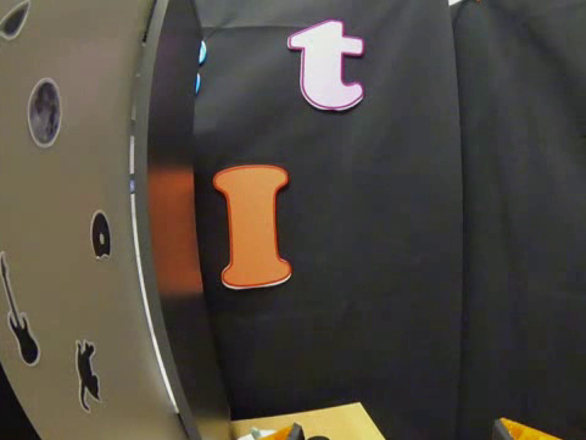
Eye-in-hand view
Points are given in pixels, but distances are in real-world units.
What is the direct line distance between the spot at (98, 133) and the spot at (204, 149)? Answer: 24.1 in
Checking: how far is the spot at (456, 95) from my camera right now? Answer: 40.2 in
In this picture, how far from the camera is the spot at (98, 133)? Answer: 12.9 in
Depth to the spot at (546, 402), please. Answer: 27.0 in
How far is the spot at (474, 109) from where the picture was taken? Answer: 39.6 in
